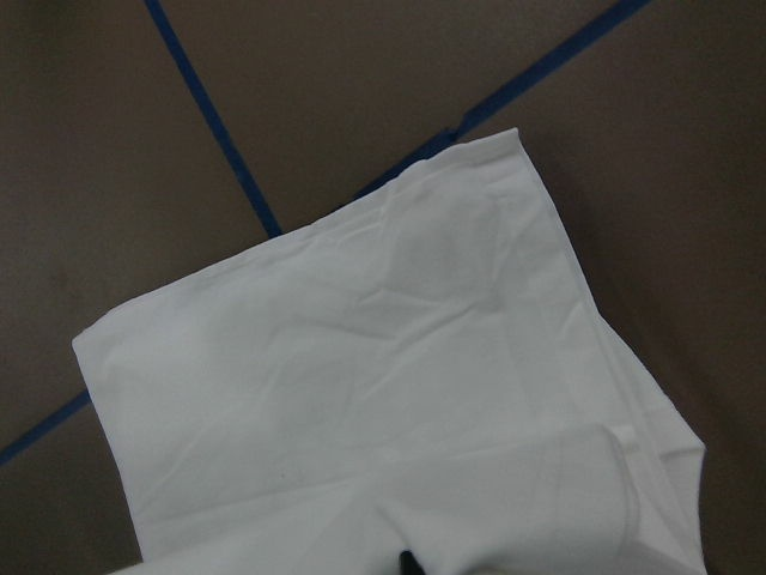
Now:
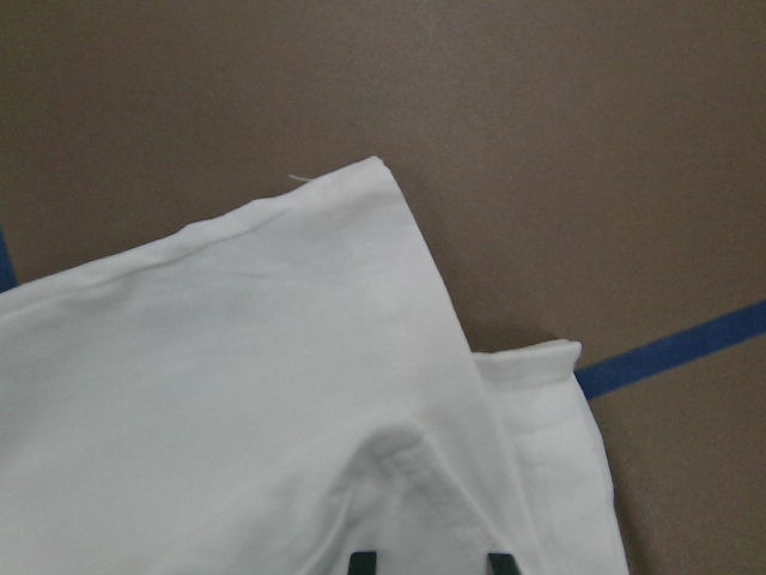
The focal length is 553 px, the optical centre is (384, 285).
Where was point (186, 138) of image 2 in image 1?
[284, 35]
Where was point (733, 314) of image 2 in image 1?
[593, 21]
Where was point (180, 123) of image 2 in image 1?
[280, 29]
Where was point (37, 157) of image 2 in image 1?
[224, 70]
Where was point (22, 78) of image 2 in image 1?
[209, 35]
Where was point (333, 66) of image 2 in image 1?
out of view
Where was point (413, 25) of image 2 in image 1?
out of view
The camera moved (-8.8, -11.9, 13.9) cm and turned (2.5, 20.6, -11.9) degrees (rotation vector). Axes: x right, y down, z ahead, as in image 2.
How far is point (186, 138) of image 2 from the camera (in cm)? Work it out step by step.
Match in image 1: (284, 35)
Lens distortion: small
With the camera's turn undone = (284, 35) rotated by (-2.5, -20.6, 11.9) degrees = (121, -4)
Parallax in y = -4 - 138 = -142 px
Pixels from centre = -4 - 285 = -289 px
Depth = (focal length · move down - pixels from centre · move ahead) / parallax = (553 · (-11.9) - (-289) · 13.9) / (-142) = (-6580.7 - (-4017.1)) / (-142) = -2563.6 / (-142) = 18.1 cm
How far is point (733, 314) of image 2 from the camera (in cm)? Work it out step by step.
Match in image 1: (593, 21)
Lens distortion: small
With the camera's turn undone = (593, 21) rotated by (-2.5, -20.6, 11.9) degrees = (426, 94)
Parallax in x = 426 - 733 = -307 px
Pixels from centre = 426 - 384 = 42 px
Depth = (focal length · move right - pixels from centre · move ahead) / parallax = (553 · (-8.8) - 42 · 13.9) / (-307) = (-4866.4 - 583.8) / (-307) = -5450.2 / (-307) = 17.8 cm
